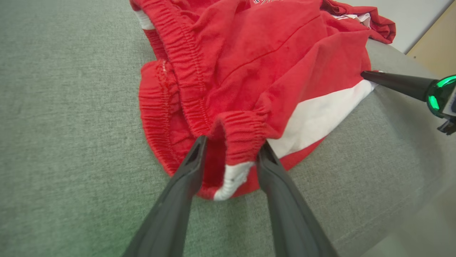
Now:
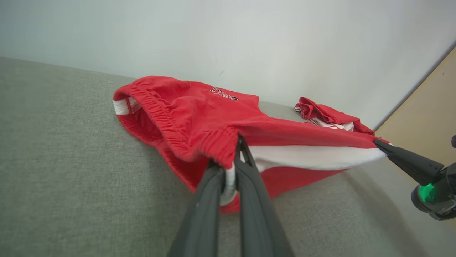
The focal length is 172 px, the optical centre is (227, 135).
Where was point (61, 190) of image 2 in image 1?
[72, 29]
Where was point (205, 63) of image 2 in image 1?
out of view
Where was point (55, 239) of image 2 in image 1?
[70, 49]
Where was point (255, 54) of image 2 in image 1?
out of view
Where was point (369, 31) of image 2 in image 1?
out of view
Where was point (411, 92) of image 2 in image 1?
out of view
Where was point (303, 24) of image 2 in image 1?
out of view
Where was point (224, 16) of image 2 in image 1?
out of view
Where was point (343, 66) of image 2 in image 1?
out of view
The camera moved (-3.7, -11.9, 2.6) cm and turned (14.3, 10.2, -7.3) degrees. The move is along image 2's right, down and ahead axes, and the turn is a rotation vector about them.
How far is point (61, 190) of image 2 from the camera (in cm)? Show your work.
Same point in image 1: (72, 29)
Lens distortion: too large to triangulate
Depth ≈ 11.8 cm
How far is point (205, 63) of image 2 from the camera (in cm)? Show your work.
Same point in image 1: out of view, so can't triangulate
Depth ≈ 49.2 cm
